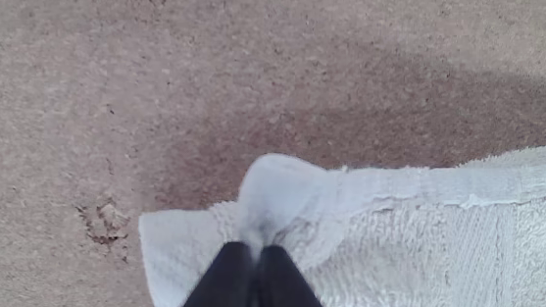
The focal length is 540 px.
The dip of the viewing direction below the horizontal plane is 79°.
